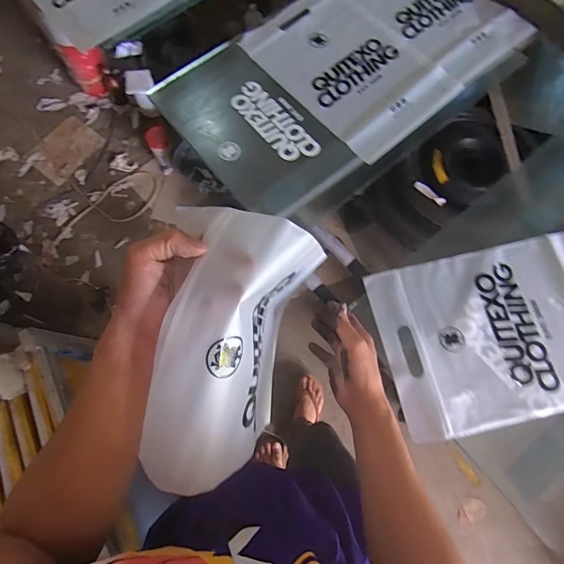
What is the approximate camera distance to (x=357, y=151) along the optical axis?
2.208 ft

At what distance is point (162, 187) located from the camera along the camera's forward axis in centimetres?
164.2

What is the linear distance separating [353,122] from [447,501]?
1227 millimetres

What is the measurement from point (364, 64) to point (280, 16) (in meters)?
0.20

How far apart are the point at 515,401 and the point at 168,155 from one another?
4.681 feet

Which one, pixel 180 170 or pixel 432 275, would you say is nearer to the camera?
pixel 432 275

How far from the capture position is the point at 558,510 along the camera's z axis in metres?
0.51

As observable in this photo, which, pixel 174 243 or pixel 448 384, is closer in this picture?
pixel 174 243

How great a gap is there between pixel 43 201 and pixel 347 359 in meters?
1.63

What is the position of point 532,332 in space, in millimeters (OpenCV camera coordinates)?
(372, 75, 572)

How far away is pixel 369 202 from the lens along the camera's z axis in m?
1.42

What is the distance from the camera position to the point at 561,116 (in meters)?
1.08

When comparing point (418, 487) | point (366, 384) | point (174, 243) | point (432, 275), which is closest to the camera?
point (174, 243)

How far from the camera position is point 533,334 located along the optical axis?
1.875ft

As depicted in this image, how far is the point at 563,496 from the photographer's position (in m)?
0.51

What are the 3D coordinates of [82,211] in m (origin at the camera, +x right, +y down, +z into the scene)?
(-0.845, -0.296, 1.587)

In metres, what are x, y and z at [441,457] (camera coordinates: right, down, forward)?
(0.532, 0.585, 1.274)

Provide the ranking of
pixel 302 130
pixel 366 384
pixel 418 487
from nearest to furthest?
pixel 418 487 → pixel 366 384 → pixel 302 130

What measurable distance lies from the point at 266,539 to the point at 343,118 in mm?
644

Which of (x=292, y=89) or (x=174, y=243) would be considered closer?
(x=174, y=243)

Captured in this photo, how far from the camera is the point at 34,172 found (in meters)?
1.61

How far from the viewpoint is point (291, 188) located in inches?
26.06

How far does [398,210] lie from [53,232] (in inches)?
54.32
